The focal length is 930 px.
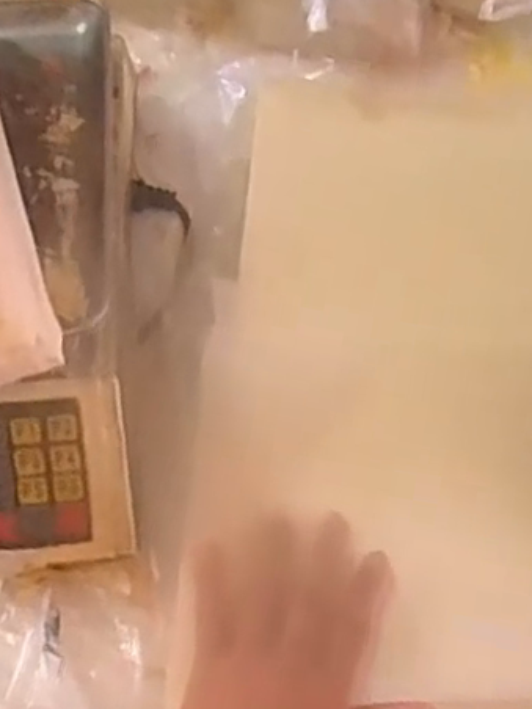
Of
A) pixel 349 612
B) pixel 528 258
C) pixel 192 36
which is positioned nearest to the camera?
pixel 349 612

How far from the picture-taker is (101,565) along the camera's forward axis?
497 mm

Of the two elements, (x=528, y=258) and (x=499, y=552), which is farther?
(x=528, y=258)

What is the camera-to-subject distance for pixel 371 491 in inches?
20.12

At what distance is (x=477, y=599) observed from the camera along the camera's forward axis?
0.486 m

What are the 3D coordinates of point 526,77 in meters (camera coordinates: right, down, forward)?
(0.185, -0.197, 0.642)

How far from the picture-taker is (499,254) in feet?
1.985

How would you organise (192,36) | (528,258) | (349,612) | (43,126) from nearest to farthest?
(349,612) < (43,126) < (528,258) < (192,36)

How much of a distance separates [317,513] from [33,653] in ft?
0.504

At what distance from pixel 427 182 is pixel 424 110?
57mm

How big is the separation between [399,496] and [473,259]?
0.180 metres

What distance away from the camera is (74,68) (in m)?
0.543

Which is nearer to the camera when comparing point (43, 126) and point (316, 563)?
point (316, 563)

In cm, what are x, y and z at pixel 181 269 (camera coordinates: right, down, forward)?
(-5.3, -5.4, 59.3)

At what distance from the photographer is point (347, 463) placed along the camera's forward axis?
0.516 m

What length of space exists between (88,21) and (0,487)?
0.890 feet

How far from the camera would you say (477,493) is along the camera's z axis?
51.5cm

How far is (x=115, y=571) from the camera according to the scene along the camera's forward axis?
19.55 inches

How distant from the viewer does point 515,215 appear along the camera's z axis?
0.612 m

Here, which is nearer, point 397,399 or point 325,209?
point 397,399

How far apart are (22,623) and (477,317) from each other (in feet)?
1.039

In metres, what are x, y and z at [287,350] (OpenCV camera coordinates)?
(0.013, -0.002, 0.540)

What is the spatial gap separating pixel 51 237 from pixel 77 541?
15.7 centimetres
